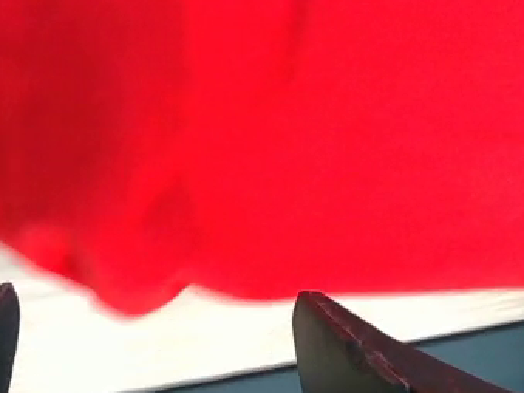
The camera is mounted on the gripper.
<question>How much farther forward along the gripper's pointing direction is the red cloth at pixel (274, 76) than the fingertips?</question>
<answer>10.5cm</answer>
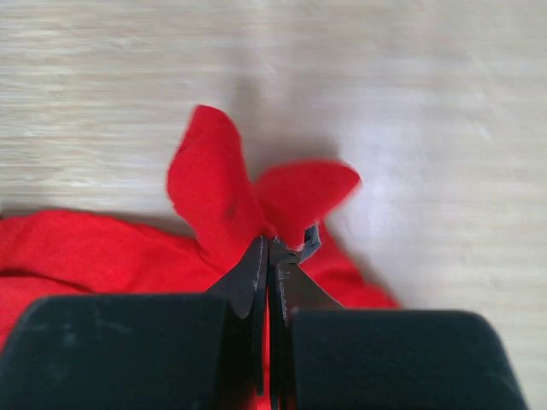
<question>How much farther forward along the gripper's pointing direction is the red cloth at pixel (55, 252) than the fingertips?</question>
<answer>6.9cm</answer>
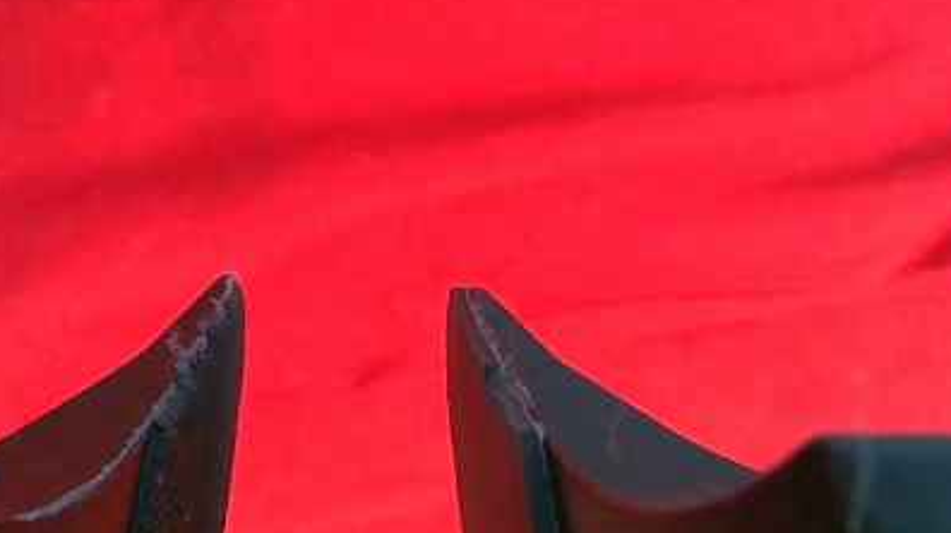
<question>How much farther forward along the gripper's pointing direction is the red cloth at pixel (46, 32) than the fingertips?</question>
<answer>7.7cm</answer>
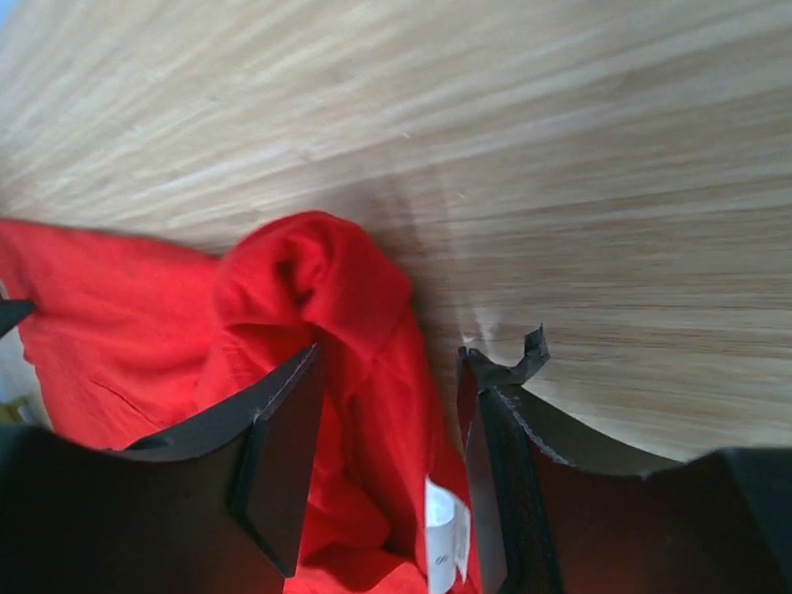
<question>How much farther forward along the gripper's pointing direction is the red cloth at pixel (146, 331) than the fingertips?</question>
<answer>10.3cm</answer>
